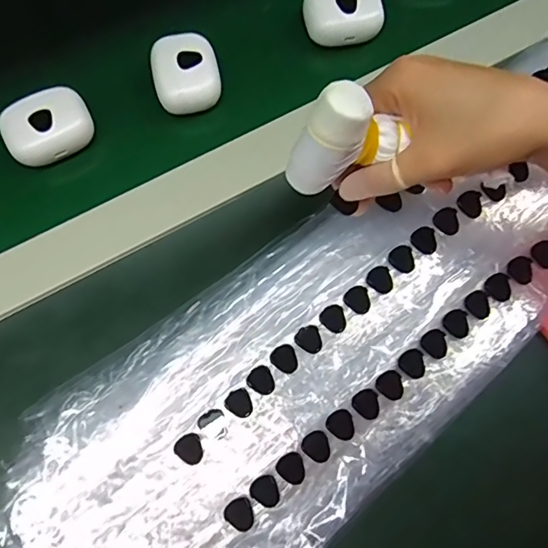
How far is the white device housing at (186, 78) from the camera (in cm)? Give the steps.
Opposite edges: (186, 32), (186, 114)
Physical size: about 6.0 cm
Size in pixels = 114 - 32 = 82 px
Focal length: about 500 px
Depth = focal length * physical size / size in pixels = 500 * 6.0 / 82 = 36.6 cm
